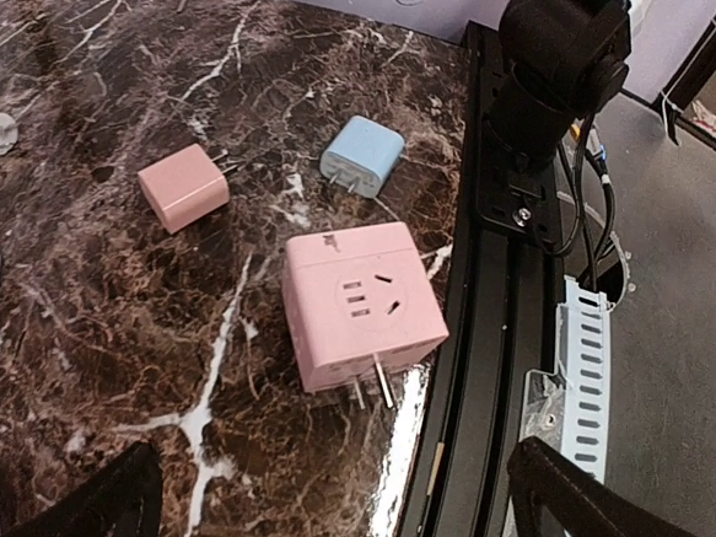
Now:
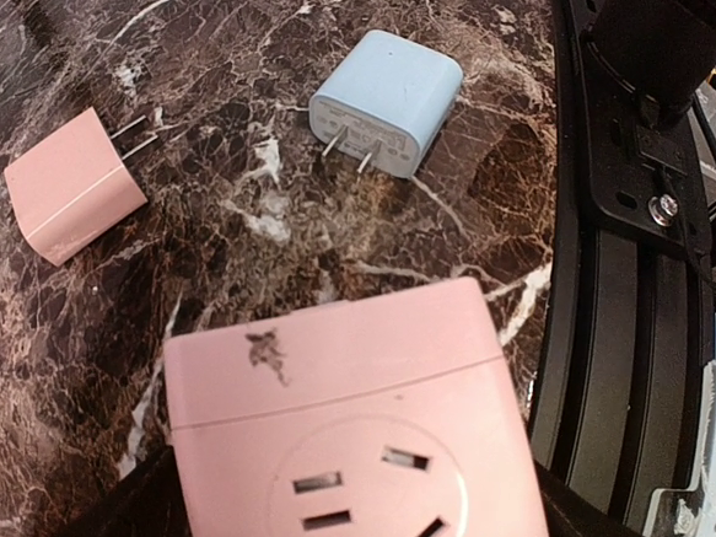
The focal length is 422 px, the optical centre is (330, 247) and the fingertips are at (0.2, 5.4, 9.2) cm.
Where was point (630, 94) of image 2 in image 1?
[508, 152]
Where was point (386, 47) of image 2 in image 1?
[363, 126]
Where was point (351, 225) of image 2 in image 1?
[343, 221]
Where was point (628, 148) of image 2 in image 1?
[503, 183]
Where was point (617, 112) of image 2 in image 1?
[498, 163]
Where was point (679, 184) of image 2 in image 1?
[537, 204]
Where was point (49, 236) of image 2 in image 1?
[177, 212]
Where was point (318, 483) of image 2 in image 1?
[352, 285]
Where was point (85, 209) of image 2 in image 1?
[200, 199]
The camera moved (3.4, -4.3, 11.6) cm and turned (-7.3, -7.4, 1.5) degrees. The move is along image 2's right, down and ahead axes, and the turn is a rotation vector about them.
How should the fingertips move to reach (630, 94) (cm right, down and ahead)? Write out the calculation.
Same point in image 1: (508, 152)
Lens distortion: too large to triangulate
Estimated depth ~ 15.6 cm
Right of the camera ~ 14.2 cm
Down from the camera ~ -7.3 cm
From the fingertips = (right, down, depth) - fingertips = (14.2, -7.3, 15.6) - (0.2, 5.4, 9.2) = (14.0, -12.7, 6.4) cm
Between the fingers? no
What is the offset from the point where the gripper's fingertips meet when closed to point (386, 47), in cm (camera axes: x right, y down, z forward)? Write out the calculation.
Same point in image 1: (363, 126)
Lens distortion: too large to triangulate
Estimated depth ~ 14.0 cm
Right of the camera ~ 2.0 cm
Down from the camera ~ -7.2 cm
From the fingertips = (right, down, depth) - fingertips = (2.0, -7.2, 14.0) - (0.2, 5.4, 9.2) = (1.8, -12.6, 4.8) cm
Between the fingers? no
